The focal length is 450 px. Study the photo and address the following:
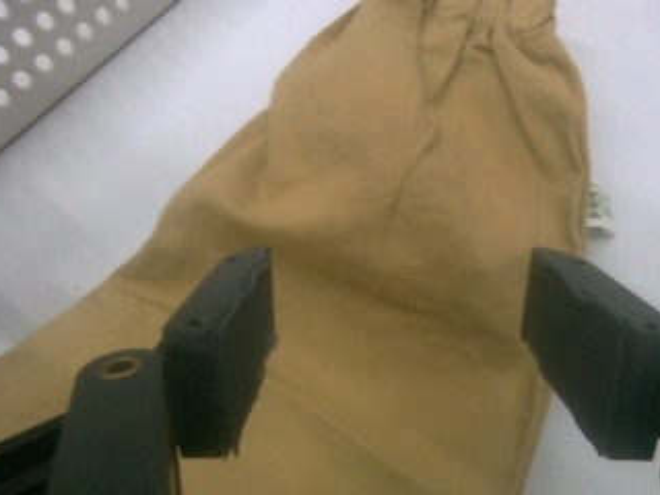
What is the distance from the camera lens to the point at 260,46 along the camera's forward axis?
0.270 meters

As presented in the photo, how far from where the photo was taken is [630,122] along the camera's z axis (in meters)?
0.201

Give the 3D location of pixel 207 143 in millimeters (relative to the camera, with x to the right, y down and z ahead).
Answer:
(-63, -54, 238)

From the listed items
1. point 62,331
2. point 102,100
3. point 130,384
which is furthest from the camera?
point 102,100

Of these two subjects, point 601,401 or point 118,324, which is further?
point 118,324

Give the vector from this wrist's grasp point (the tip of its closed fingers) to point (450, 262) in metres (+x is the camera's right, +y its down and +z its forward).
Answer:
(0.024, -0.001, 0.034)

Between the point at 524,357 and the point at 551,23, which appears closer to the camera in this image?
the point at 524,357

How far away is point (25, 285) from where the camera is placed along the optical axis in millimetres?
212

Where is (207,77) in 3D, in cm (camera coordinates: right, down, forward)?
(-7.1, -9.9, 26.4)

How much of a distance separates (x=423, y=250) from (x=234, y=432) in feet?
0.301

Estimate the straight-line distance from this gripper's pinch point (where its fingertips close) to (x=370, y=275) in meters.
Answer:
0.041

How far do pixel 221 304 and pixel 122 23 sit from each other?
0.901 feet

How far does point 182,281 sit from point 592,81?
0.709 ft

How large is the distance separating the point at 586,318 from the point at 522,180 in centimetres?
10.1

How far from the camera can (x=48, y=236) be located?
225 mm

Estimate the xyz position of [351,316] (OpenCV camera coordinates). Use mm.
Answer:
(8, 25, 164)

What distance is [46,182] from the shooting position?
24.3cm

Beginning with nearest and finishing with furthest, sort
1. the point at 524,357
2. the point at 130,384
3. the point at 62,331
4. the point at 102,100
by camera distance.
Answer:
the point at 130,384 < the point at 524,357 < the point at 62,331 < the point at 102,100

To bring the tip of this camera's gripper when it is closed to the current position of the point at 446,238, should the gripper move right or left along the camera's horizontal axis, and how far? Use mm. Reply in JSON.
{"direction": "right", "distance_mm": 22}

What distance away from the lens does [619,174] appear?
188mm

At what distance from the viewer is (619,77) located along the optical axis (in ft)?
0.707

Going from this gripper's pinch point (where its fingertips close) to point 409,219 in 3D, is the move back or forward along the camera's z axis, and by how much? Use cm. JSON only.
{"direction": "forward", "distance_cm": 3.5}

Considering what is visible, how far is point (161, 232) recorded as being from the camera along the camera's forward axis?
0.176 m

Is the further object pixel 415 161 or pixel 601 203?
pixel 601 203

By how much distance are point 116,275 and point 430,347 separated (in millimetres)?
127

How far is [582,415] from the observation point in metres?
0.074

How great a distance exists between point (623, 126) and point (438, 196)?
12.2 centimetres
